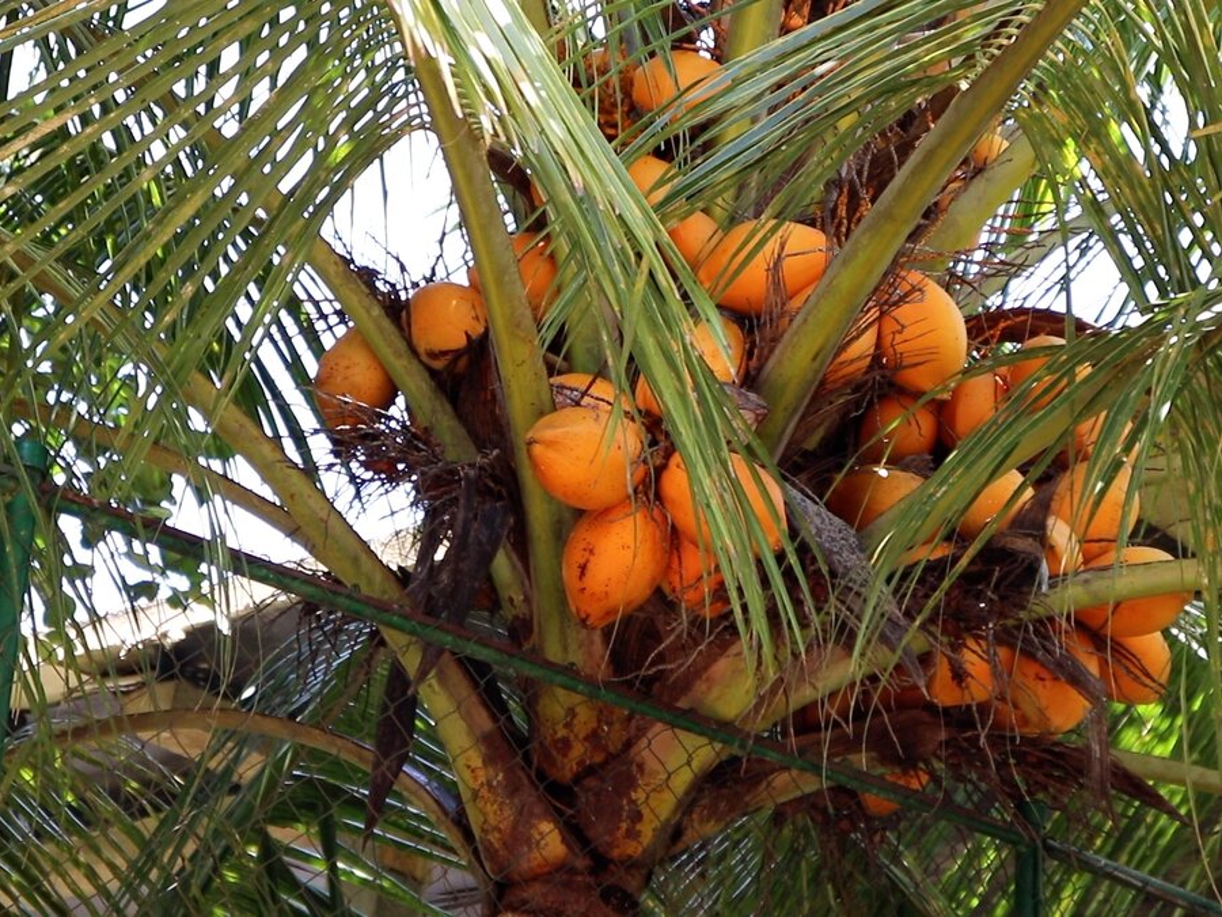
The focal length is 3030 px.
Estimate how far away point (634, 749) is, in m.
4.834
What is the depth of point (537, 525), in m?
4.581
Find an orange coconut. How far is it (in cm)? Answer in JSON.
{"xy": [763, 262], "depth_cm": 460.8}
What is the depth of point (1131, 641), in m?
4.736
